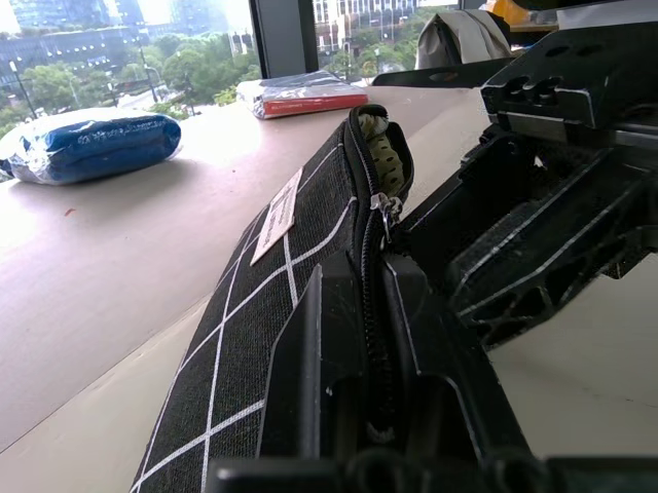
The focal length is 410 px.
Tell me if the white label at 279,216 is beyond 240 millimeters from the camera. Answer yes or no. no
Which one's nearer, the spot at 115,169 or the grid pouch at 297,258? grid pouch at 297,258
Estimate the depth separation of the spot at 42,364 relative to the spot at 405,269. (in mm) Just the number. 108
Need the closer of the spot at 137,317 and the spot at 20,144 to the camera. spot at 137,317
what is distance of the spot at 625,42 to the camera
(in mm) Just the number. 100
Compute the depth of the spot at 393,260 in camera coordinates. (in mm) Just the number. 96
